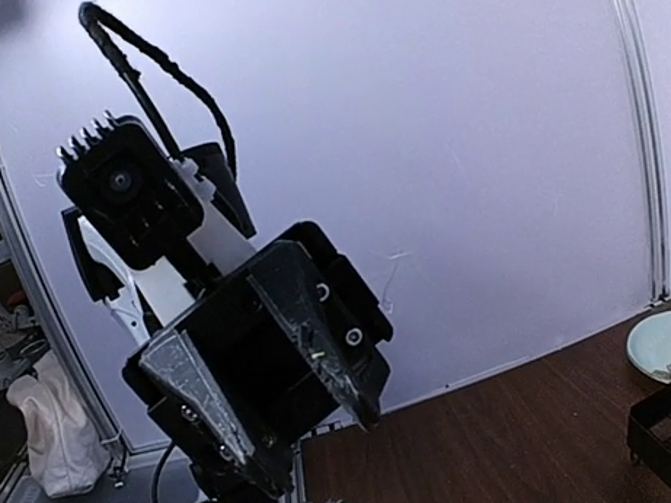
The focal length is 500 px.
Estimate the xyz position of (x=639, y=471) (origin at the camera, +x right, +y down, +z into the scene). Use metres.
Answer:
(0.348, 0.248, 0.450)

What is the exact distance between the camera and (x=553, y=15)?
2.131 ft

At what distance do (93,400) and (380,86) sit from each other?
2.176 feet

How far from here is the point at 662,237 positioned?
75.4 cm

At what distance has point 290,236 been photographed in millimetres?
207

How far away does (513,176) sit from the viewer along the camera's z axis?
713 millimetres

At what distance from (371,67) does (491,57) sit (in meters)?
0.180

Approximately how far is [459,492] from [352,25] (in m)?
0.613

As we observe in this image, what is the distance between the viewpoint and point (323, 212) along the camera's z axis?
0.695m

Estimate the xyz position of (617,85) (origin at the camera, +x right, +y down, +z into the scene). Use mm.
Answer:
(466, -274, 693)

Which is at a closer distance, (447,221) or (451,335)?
(447,221)

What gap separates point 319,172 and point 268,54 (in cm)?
17.7

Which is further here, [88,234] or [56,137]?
[56,137]

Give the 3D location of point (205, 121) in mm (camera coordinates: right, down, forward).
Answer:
(-174, -177, 637)

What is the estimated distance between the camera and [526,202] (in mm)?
727

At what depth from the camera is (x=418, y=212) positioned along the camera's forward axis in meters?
0.711

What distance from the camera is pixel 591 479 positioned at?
1.539 feet

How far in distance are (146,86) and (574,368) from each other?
73.5 cm

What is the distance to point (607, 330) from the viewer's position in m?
0.722

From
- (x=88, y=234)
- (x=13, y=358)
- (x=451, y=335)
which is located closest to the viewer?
(x=88, y=234)

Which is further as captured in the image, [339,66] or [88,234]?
[339,66]

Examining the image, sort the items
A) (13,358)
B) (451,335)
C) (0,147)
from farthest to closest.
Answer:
(13,358), (451,335), (0,147)

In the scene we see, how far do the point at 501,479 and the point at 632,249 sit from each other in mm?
499
